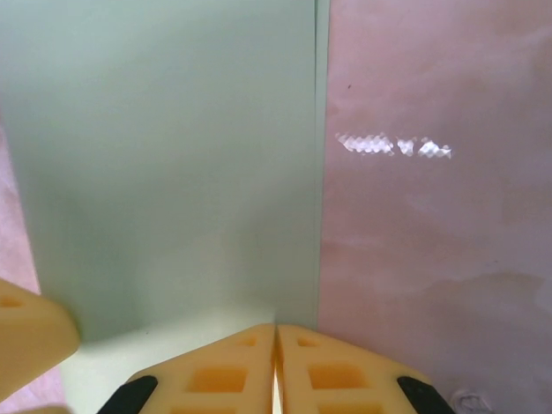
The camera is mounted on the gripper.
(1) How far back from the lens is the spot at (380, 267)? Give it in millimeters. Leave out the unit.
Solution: 73
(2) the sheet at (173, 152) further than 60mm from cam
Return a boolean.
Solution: true
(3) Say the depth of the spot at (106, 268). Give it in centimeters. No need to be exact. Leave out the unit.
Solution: 12
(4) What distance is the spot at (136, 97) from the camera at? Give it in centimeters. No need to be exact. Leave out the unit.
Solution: 10
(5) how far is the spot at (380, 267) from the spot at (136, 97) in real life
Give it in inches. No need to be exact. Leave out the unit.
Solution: 3
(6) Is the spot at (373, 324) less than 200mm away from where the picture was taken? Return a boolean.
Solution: true
